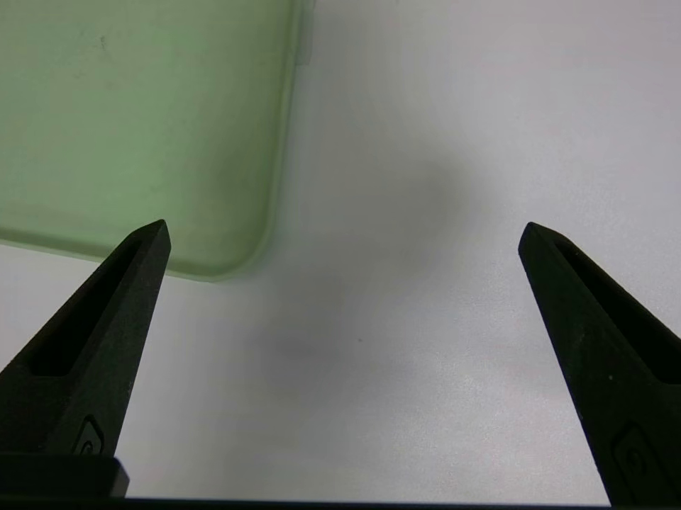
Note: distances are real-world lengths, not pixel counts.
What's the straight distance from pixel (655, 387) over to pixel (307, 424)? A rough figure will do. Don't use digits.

eighteen centimetres

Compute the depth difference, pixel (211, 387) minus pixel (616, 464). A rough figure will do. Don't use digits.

sixteen centimetres

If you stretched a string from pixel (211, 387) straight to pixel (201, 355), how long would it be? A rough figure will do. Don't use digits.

two centimetres

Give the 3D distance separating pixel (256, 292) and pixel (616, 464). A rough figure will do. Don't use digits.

seventeen centimetres

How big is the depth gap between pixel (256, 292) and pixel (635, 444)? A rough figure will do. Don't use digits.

fifteen centimetres

